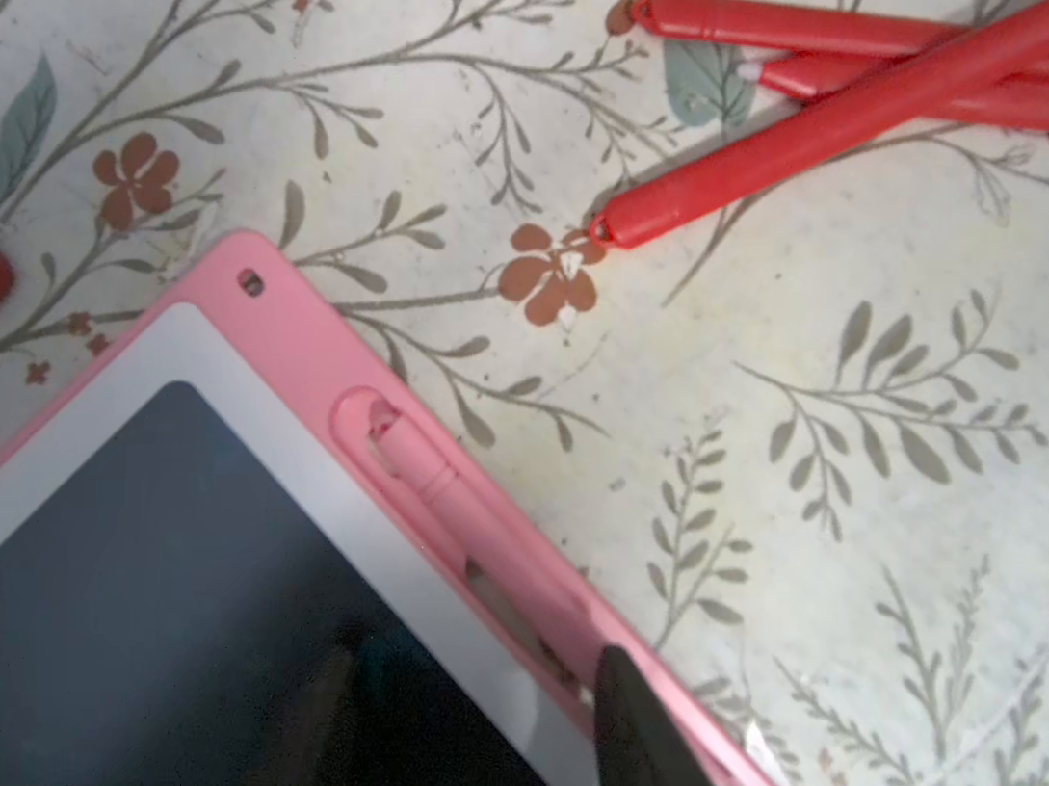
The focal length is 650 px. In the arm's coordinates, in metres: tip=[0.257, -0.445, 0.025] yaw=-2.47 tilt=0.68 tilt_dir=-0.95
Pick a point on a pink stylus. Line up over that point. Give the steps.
Pink stylus: at (425, 478)
Where the gripper would land: (467, 670)
Offset right in the picture: about -0.007 m
Offset up in the picture: about 0.026 m
Picture right, in the arm's axes = (cos(yaw), sin(yaw)) = (cos(-2.47), sin(-2.47)) = (-0.783, -0.622)
Picture up, in the arm's axes = (-sin(yaw), cos(yaw)) = (0.622, -0.783)
Move = offset right * picture right + offset up * picture up = -0.007 * (-0.783, -0.622) + 0.026 * (0.622, -0.783) = (0.022, -0.016) m
Goal = tip + move = (0.257, -0.445) + (0.022, -0.016) = (0.279, -0.461) m
Distance to move = sqrt(0.022^2 + (-0.016)^2) = 0.027 m
Lined up before the move (within 0.02 m)? 0.027 >= 0.02, so no
